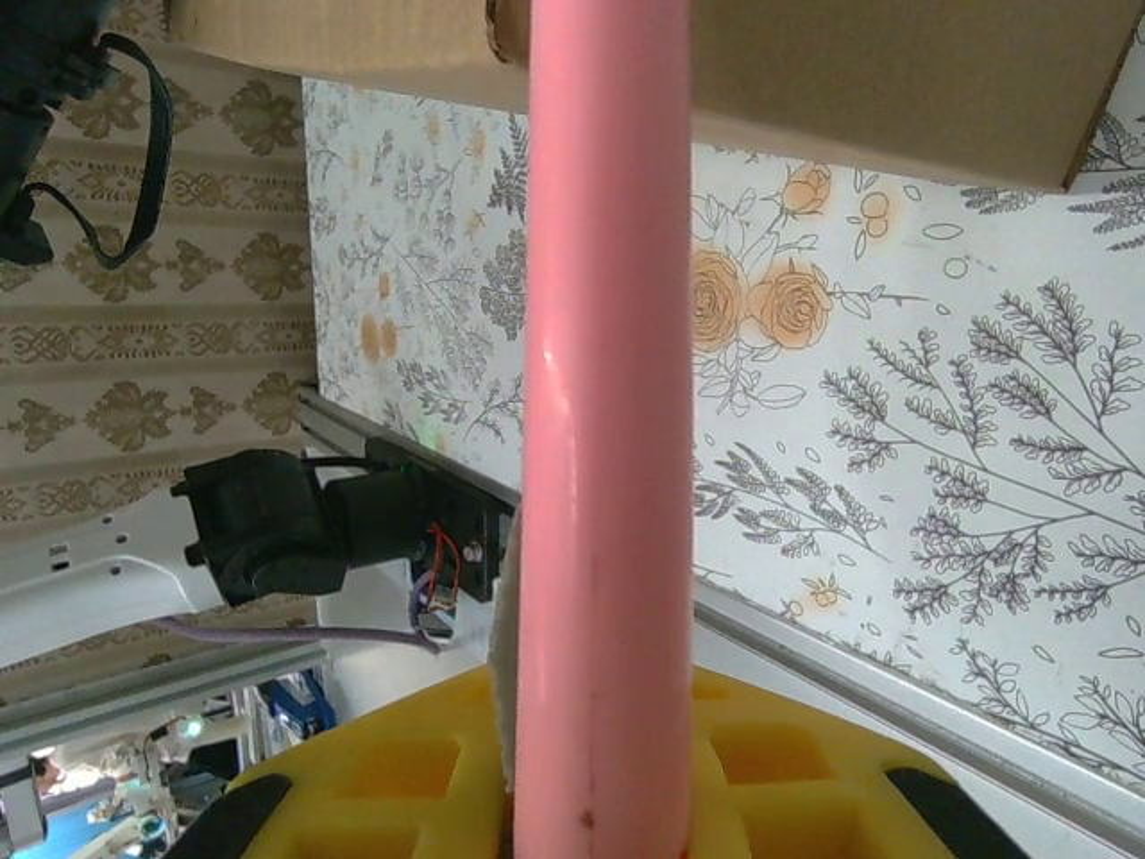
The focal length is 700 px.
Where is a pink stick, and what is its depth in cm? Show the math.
Location: (605, 586)
Endpoints: (526, 428), (689, 430)
Size in pixels = sqrt((689 - 526)**2 + (430 - 428)**2) = 163 px
Physical size ~ 1.3 cm
Distance = focal length * physical size / size in pixels = 700 * 1.3 / 163 = 5.6 cm
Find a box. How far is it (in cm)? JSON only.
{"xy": [949, 90], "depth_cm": 13.1}
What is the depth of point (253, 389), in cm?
72.1
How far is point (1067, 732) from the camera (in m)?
0.19
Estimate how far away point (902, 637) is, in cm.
22.2
